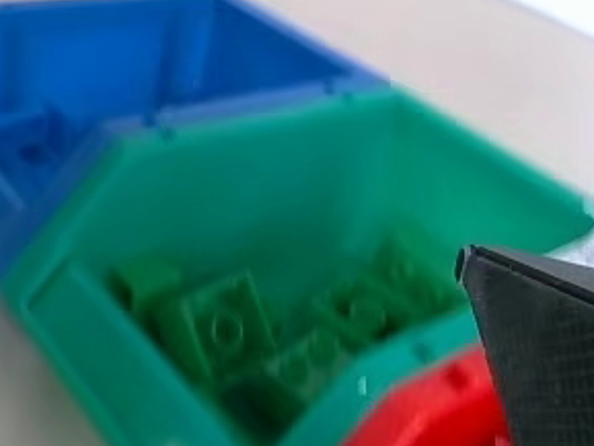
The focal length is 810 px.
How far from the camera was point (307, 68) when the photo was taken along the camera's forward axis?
1.178 ft

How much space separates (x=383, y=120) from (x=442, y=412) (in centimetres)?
16.6

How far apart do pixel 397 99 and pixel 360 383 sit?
164 mm

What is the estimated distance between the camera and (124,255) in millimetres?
267

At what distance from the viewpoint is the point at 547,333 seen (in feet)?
0.291

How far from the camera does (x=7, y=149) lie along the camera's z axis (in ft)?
1.055

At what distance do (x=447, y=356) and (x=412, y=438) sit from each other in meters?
0.025

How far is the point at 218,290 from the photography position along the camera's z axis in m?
0.266

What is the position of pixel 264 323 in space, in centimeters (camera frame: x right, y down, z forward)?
(-1.1, 3.3, 27.4)

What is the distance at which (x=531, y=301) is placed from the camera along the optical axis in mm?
92

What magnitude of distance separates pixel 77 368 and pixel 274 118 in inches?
4.40

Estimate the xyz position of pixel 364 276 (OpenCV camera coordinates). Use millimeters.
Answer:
(24, 20, 315)

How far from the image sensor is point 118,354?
0.227 m

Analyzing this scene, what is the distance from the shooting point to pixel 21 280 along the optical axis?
0.245 metres

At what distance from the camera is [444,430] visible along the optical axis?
0.641ft

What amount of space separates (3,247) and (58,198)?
0.99 inches

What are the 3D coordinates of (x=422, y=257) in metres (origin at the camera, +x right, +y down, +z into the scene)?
(0.048, 0.014, 0.332)

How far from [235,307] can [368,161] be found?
9.8cm
